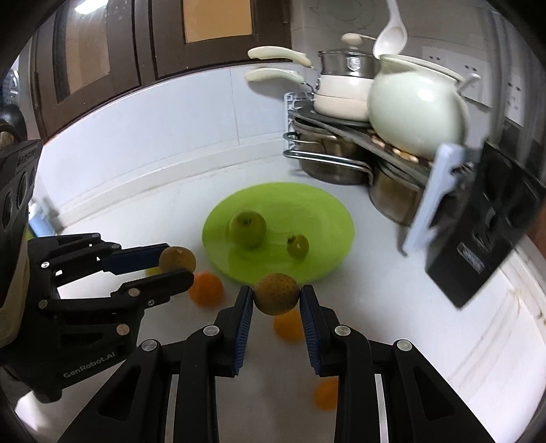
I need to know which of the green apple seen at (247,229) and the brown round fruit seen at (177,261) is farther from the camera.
the green apple
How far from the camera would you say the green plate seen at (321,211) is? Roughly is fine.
The depth is 334mm.
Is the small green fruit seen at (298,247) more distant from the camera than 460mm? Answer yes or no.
no
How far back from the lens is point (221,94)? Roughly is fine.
I'd say 392mm.
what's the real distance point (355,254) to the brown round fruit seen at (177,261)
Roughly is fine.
I get 228mm.
